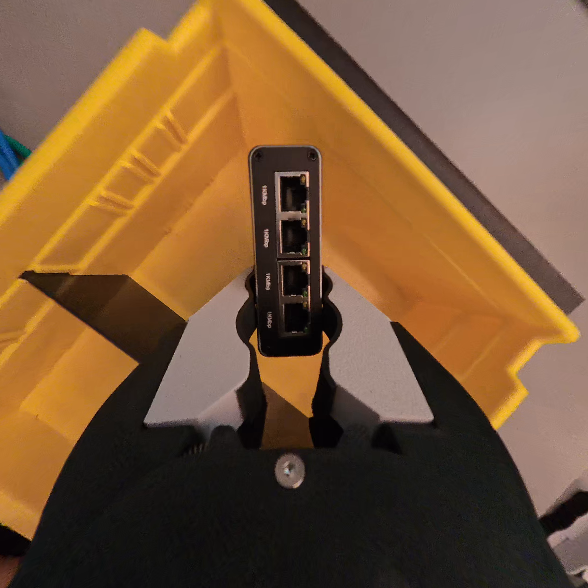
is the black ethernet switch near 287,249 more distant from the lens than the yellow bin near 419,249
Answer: no
